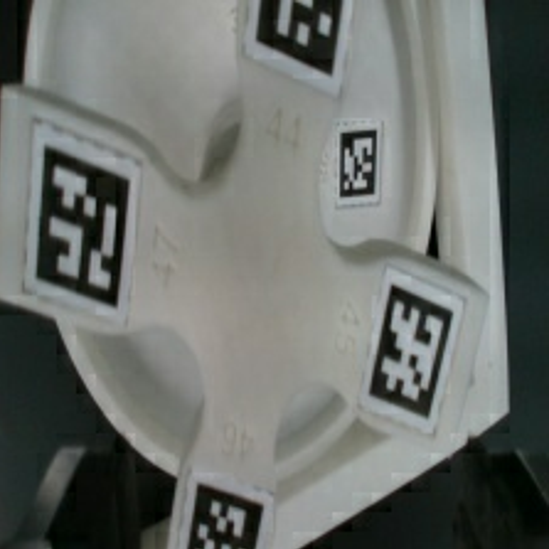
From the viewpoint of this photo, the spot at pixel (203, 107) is 19.8 centimetres away.
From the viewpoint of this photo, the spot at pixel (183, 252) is 10.1 centimetres away.
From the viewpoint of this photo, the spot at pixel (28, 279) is 9.9 centimetres away.
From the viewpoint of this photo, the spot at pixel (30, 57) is 17.4 centimetres away.
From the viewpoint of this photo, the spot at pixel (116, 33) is 18.7 centimetres away.
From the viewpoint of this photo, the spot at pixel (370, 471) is 21.5 centimetres away.
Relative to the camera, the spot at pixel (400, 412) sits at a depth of 11.4 centimetres.
